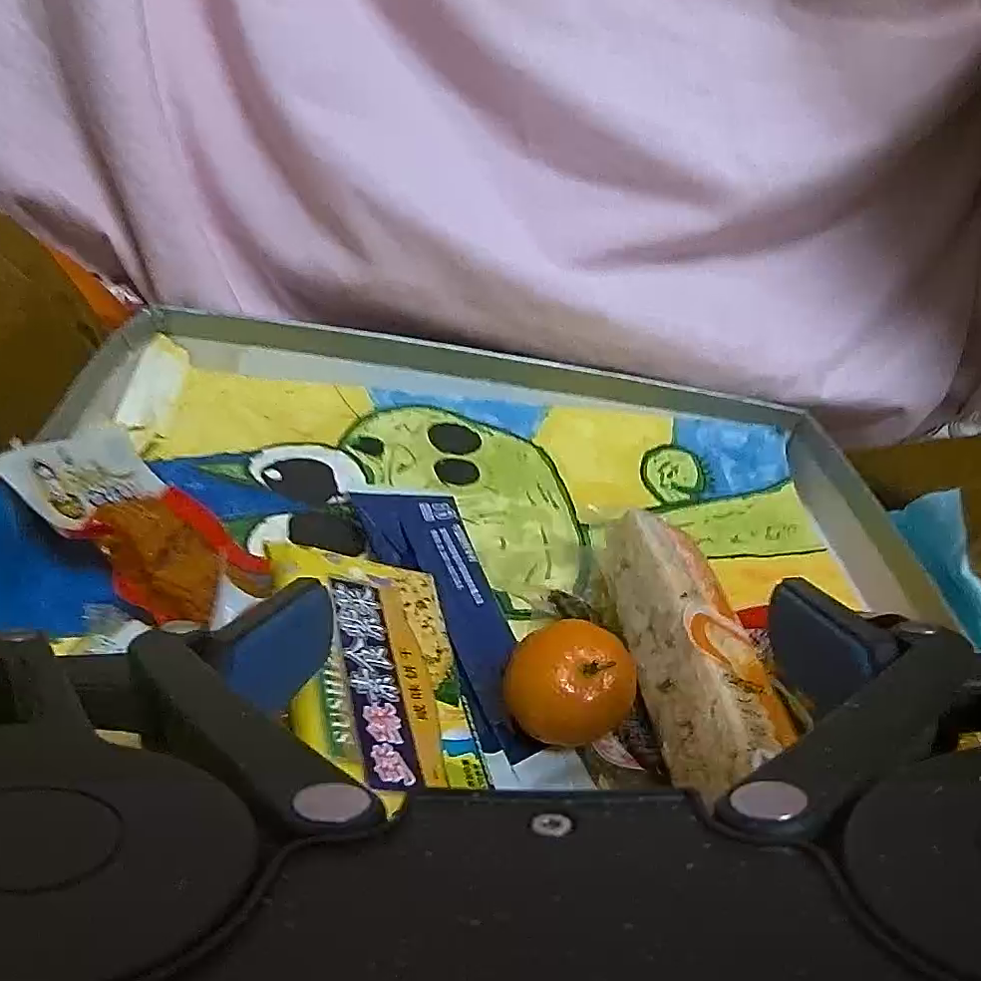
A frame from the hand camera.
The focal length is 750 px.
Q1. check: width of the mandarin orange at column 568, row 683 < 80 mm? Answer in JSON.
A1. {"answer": true}

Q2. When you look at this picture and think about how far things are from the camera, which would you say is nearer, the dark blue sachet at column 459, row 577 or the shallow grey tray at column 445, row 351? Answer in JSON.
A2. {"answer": "dark blue sachet"}

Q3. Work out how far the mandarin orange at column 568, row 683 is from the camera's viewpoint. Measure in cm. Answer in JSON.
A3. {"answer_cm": 19.5}

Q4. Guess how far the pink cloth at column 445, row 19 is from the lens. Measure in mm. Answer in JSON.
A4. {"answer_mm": 348}

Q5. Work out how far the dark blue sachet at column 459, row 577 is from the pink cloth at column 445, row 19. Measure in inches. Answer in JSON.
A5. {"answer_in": 10.9}

